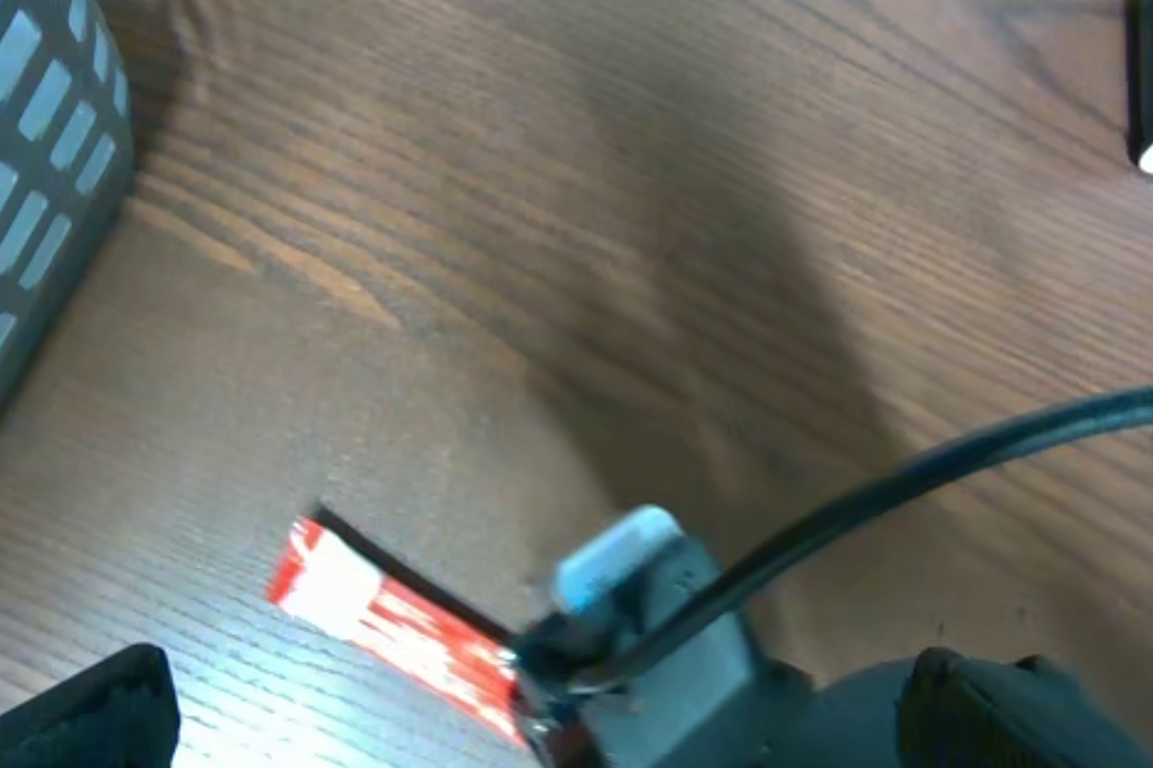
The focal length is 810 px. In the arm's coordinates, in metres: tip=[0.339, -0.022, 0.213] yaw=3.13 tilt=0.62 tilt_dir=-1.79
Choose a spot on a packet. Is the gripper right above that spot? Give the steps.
Packet: pixel (391, 616)
Going straight down, the gripper lands at: (444, 580)
Offset right in the image ≈ -0.021 m
Offset up in the image ≈ -0.014 m
Image right, in the arm's axes = (cos(yaw), sin(yaw)) = (cos(3.13), sin(3.13)) = (-1.000, 0.012)
Image up, in the arm's axes = (-sin(yaw), cos(yaw)) = (-0.012, -1.000)
Move = offset right × image right + offset up × image up = -0.021 × (-1.000, 0.012) + (-0.014) × (-0.012, -1.000) = (0.021, 0.014) m
Target = tip + move = (0.339, -0.022) + (0.021, 0.014) = (0.360, -0.008) m
Length of the move = √(0.021² + 0.014²) = 0.025 m
Lined up (within 0.02 m)? 0.025 ≥ 0.02, so no
